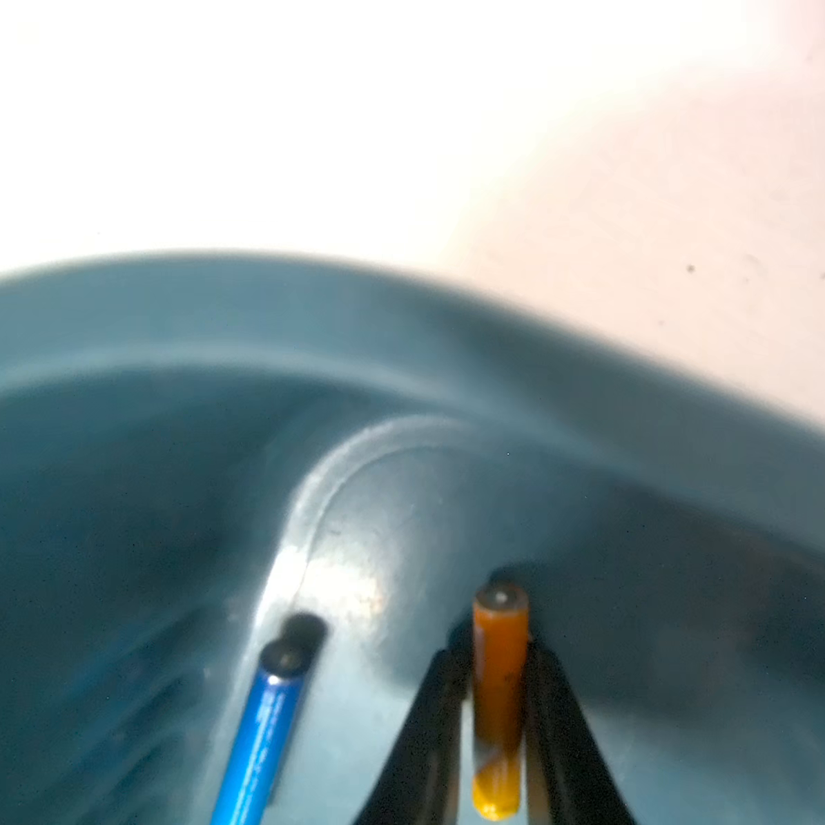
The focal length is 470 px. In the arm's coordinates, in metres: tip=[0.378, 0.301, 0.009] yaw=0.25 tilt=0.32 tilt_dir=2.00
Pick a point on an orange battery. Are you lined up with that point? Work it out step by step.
Orange battery: pixel (499, 710)
Spot straight below the gripper: (483, 678)
Offset right in the image: about 0.003 m
Offset up in the image: about 0.000 m
Image right, in the arm's axes = (cos(yaw), sin(yaw)) = (cos(0.25), sin(0.25)) = (0.969, 0.247)
Image up, in the arm's axes = (-sin(yaw), cos(yaw)) = (-0.247, 0.969)
Move = offset right * image right + offset up * image up = 0.003 * (0.969, 0.247) + 0.000 * (-0.247, 0.969) = (0.003, 0.001) m
Target = tip + move = (0.378, 0.301) + (0.003, 0.001) = (0.381, 0.302) m
Length of the move = sqrt(0.003^2 + 0.001^2) = 0.003 m
Lined up (within 0.02 m)? 0.003 < 0.02, so yes
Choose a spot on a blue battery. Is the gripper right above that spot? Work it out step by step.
Blue battery: pixel (262, 732)
Spot straight below the gripper: (483, 678)
Offset right in the image: about -0.043 m
Offset up in the image: about -0.007 m
Image right, in the arm's axes = (cos(yaw), sin(yaw)) = (cos(0.25), sin(0.25)) = (0.969, 0.247)
Image up, in the arm's axes = (-sin(yaw), cos(yaw)) = (-0.247, 0.969)
Move = offset right * image right + offset up * image up = -0.043 * (0.969, 0.247) + (-0.007) * (-0.247, 0.969) = (-0.040, -0.017) m
Target = tip + move = (0.378, 0.301) + (-0.040, -0.017) = (0.338, 0.284) m
Length of the move = sqrt((-0.040)^2 + (-0.017)^2) = 0.043 m
Lined up (within 0.02 m)? 0.043 >= 0.02, so no
